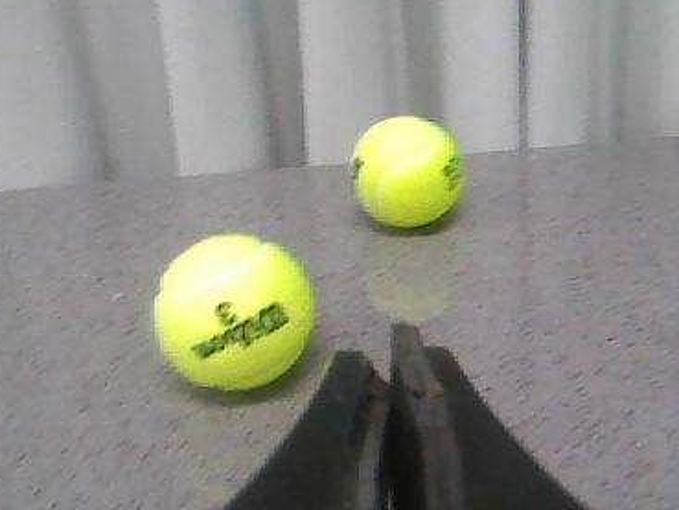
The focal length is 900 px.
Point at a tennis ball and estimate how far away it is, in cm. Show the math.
Pixel: (234, 304)
Edge pixels: (153, 312), (313, 312)
Size in the image = 313 - 153 = 160 px
Real size ~ 7.0 cm
Distance from the camera = focal length * real size / size in the image = 900 * 7.0 / 160 = 39.4 cm
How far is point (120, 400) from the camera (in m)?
0.414
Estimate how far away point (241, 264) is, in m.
0.390
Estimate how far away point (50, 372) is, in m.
0.440
